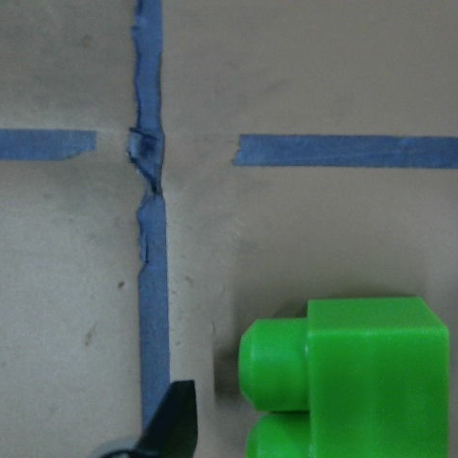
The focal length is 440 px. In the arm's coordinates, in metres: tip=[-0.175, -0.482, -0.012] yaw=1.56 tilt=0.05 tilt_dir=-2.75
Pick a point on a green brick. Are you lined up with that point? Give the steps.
Green brick: pixel (356, 377)
Where the gripper would land: (328, 388)
Gap right in the image ≈ 0.006 m
Gap up in the image ≈ 0.020 m
Image right, in the arm's axes = (cos(yaw), sin(yaw)) = (cos(1.56), sin(1.56)) = (0.011, 1.000)
Image up, in the arm's axes = (-sin(yaw), cos(yaw)) = (-1.000, 0.011)
Move = gap right × image right + gap up × image up = 0.006 × (0.011, 1.000) + 0.020 × (-1.000, 0.011) = (-0.020, 0.006) m
Goal = tip + move = (-0.175, -0.482) + (-0.020, 0.006) = (-0.195, -0.476) m
Distance to move = √((-0.020)² + 0.006²) = 0.021 m
Lined up (within 0.02 m)? 0.021 ≥ 0.02, so no
